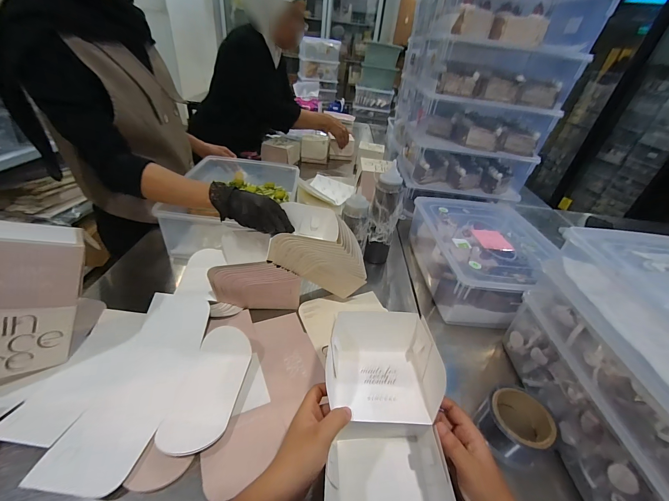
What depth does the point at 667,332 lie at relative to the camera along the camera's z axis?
33.7cm

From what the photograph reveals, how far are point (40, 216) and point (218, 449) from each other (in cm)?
149.6

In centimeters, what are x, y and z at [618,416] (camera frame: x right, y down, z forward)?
(34.1, 19.9, 35.3)

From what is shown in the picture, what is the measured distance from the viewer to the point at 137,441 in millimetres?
374

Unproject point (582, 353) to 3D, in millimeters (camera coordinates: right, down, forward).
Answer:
(347, 145, 414)

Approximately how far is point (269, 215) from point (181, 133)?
0.47 meters

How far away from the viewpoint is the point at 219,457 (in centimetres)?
37.7

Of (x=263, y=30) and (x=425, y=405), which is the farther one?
(x=263, y=30)

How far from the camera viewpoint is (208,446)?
38.1 centimetres

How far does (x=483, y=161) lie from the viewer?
0.97m

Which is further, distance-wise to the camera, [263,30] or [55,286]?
[263,30]

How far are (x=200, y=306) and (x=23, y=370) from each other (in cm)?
24.0

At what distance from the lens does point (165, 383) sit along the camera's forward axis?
443mm

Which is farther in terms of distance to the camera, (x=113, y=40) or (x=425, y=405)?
(x=113, y=40)

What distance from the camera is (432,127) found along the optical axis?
0.87m

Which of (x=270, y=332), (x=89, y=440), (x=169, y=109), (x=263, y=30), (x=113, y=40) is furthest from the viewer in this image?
(x=263, y=30)

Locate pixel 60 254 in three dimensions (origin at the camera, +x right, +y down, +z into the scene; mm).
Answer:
(-367, 6, 396)

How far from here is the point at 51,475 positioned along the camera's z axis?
0.33 m

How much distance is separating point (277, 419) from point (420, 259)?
512 mm

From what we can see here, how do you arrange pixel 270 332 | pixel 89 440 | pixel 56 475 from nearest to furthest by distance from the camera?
pixel 56 475, pixel 89 440, pixel 270 332

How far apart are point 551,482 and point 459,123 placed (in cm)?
83.9

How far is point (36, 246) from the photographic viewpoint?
37.8cm

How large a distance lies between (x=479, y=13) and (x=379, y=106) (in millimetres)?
1614
